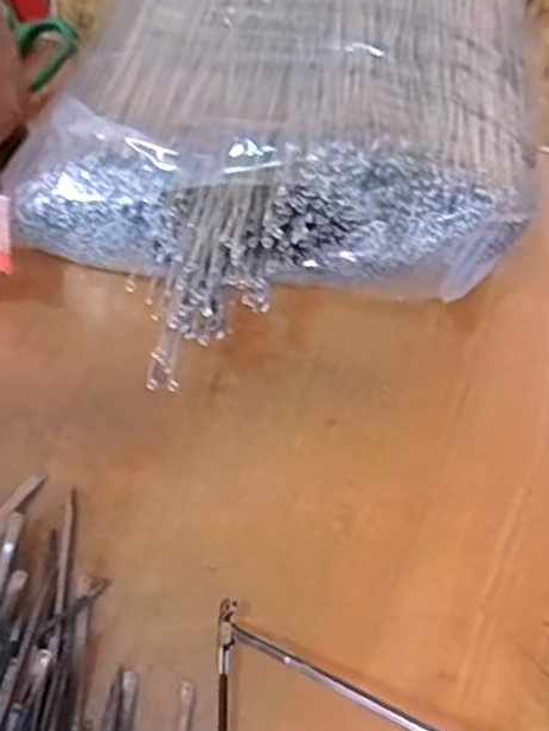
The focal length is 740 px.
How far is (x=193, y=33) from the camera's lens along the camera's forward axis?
0.37 m

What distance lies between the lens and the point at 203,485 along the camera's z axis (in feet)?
1.03

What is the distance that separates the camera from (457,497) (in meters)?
0.31

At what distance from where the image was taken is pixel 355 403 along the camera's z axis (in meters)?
0.33

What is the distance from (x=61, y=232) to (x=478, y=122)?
18.4 cm

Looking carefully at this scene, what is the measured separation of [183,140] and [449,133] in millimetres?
109

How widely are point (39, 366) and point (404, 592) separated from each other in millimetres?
199

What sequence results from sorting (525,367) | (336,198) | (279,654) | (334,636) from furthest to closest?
(525,367)
(336,198)
(334,636)
(279,654)

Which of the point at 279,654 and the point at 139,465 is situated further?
the point at 139,465

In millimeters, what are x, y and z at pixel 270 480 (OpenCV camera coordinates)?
(-1, 50, 315)

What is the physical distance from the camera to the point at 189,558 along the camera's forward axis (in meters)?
0.29

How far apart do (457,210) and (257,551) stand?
0.515 ft

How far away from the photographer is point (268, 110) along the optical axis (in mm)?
340

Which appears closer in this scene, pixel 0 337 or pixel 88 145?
pixel 88 145

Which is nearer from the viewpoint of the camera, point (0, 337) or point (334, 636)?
point (334, 636)

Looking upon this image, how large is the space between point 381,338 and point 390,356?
0.01 m

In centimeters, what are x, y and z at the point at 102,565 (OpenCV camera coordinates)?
(-7.0, 8.2, 29.5)

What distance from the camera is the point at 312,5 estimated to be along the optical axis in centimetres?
36.7

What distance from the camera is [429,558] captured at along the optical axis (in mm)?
296

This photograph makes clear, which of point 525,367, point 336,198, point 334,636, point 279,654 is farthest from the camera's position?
point 525,367

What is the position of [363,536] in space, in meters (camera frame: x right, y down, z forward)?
(0.037, 0.071, 0.300)

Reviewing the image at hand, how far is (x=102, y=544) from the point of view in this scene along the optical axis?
300mm

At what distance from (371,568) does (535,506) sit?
0.245 ft
